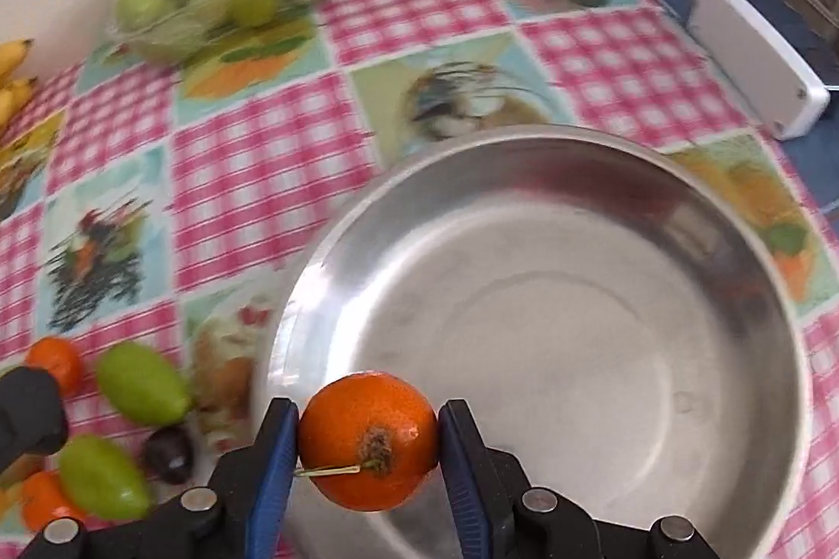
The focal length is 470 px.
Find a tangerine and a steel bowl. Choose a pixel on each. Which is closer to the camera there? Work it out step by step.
Tangerine: at (369, 419), depth ~ 10.6 cm
Steel bowl: at (555, 277), depth ~ 20.4 cm
Compare the depths: 10.6 < 20.4
Answer: tangerine
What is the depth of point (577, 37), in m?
0.260
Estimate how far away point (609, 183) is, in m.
0.199
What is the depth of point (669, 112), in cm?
22.7
